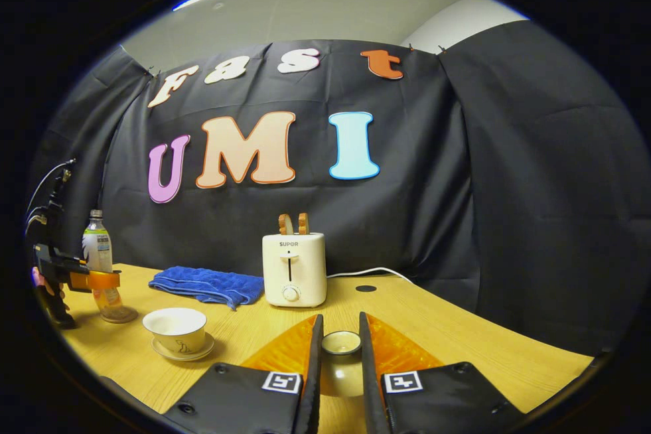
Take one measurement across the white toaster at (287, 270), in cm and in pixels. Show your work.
Physical span: about 13.4 cm
Edges: (263, 271), (325, 269)
Span in pixels = sqrt((325 - 263)^2 + (271 - 269)^2) = 62 px
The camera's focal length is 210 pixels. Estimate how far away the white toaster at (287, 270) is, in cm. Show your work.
Depth = focal length * physical span / span in pixels = 210 * 13.4 / 62 = 45.4 cm
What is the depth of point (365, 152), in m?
0.762
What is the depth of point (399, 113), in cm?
78.0
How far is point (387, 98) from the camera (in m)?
0.779
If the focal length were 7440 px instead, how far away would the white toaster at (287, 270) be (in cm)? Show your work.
Depth = focal length * physical span / span in pixels = 7440 * 13.4 / 62 = 1608.0 cm
